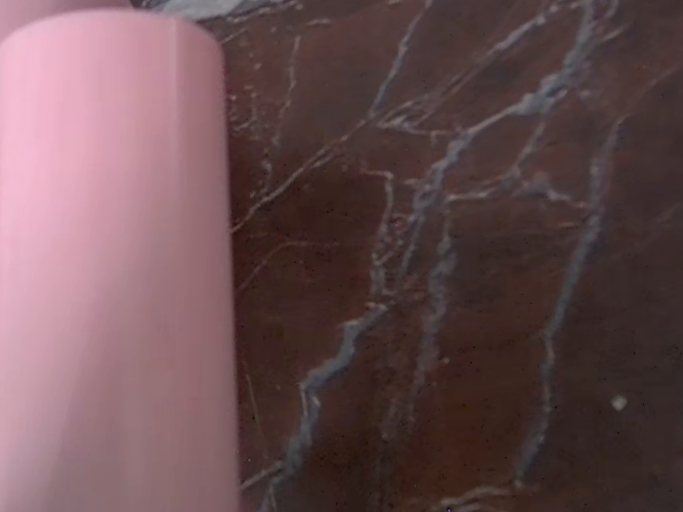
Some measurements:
Of the spot at pixel (92, 245) and the spot at pixel (658, 428), the one nearer the lens is the spot at pixel (92, 245).
Between the spot at pixel (186, 500) and the spot at pixel (488, 361), the nearer to the camera turns out to be the spot at pixel (186, 500).
The spot at pixel (268, 308) and the spot at pixel (186, 500) are 7.8 cm apart.
The spot at pixel (402, 374) is at a depth of 14.8 cm.
The spot at pixel (654, 2) lies at roughly 13.8 cm from the camera.
From the viewpoint of this photo, the spot at pixel (268, 308) is 15.4 cm away.
